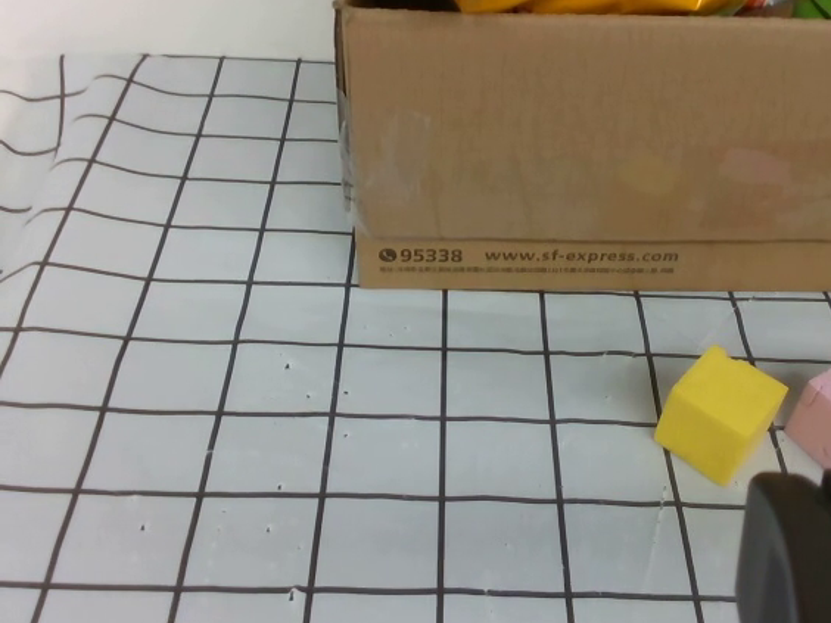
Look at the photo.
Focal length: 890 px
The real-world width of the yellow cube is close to 39 millimetres.
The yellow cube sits 366 millimetres from the camera.
